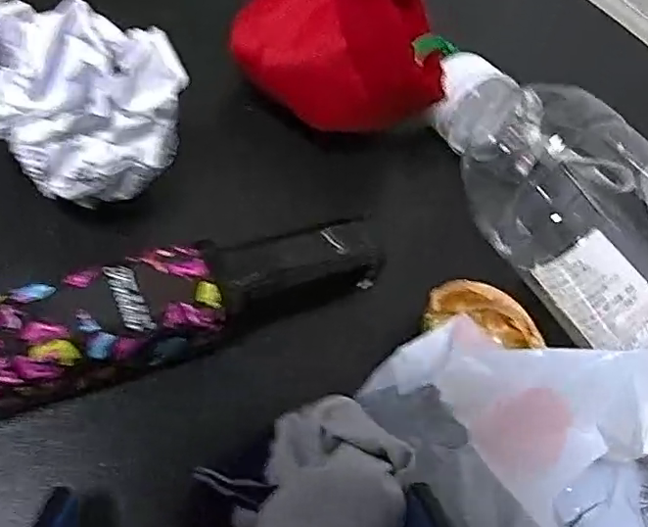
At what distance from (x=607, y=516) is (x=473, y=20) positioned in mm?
234

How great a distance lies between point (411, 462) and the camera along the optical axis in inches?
4.72

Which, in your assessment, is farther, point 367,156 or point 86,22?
point 367,156

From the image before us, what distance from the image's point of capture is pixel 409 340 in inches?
6.62

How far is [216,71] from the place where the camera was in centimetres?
20.1

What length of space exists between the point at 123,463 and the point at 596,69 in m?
0.297

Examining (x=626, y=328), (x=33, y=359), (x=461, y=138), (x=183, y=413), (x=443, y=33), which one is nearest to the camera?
(x=33, y=359)

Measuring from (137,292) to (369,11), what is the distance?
0.335 feet

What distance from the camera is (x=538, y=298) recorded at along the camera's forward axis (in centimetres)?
19.2

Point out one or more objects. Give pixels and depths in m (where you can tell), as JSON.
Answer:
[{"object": "paper ball", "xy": [79, 107], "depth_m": 0.128}, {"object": "colourful tube", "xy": [79, 332], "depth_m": 0.117}, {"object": "red pouch", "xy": [334, 28], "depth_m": 0.164}, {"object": "clear bottle", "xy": [578, 205]}, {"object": "crumpled white printed plastic bag", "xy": [627, 459], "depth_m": 0.110}]

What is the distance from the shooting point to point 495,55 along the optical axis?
0.855ft

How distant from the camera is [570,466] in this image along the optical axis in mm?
110

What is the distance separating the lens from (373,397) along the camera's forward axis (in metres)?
0.136

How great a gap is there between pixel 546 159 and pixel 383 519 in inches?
5.64

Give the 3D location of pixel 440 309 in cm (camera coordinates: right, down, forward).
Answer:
(3.2, 1.2, 16.0)

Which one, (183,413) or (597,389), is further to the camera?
(183,413)

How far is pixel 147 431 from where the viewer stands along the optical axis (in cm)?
13.3

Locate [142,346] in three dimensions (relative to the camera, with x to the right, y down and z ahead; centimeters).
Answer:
(-3.9, 1.8, 12.5)
